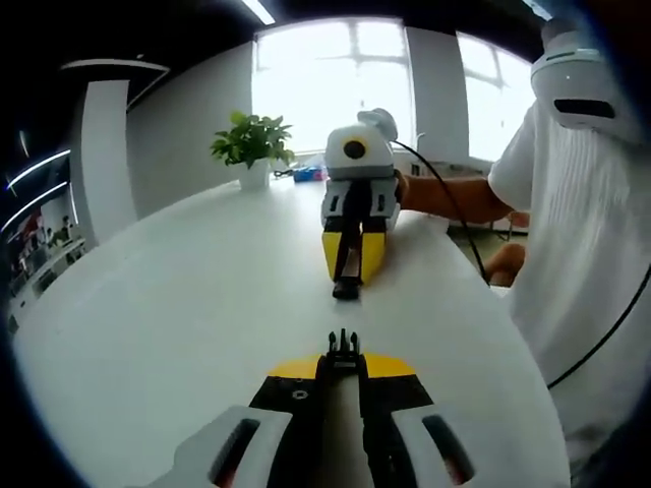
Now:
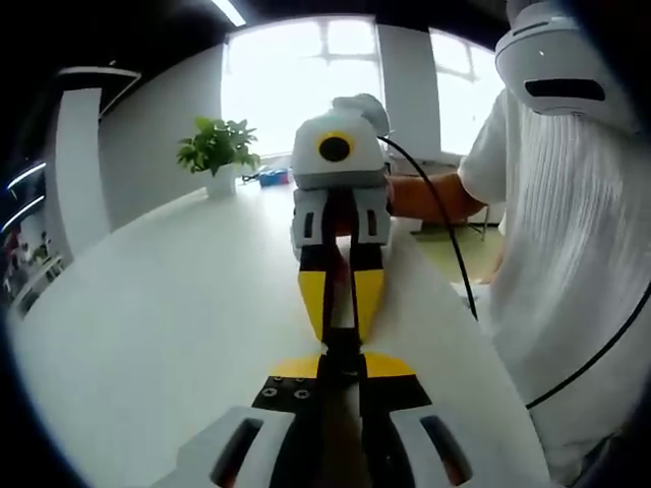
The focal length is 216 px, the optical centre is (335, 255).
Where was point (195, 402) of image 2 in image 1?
[246, 369]
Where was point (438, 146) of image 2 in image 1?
[466, 151]
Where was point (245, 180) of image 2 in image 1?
[277, 175]
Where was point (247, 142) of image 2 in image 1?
[282, 138]
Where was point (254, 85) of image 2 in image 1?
[285, 84]
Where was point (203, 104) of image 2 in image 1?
[234, 100]
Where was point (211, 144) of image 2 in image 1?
[246, 138]
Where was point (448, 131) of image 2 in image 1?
[475, 136]
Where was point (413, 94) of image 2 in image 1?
[442, 97]
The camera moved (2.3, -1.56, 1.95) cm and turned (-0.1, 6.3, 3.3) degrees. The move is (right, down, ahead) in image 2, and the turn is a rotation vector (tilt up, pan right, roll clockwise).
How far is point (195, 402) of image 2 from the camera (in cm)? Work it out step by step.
In image 1: (246, 369)
Lens distortion: too large to triangulate
Estimated depth ≈ 9.1 cm
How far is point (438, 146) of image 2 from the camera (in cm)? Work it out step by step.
In image 1: (466, 151)
Lens distortion: too large to triangulate
Estimated depth ≈ 181.5 cm
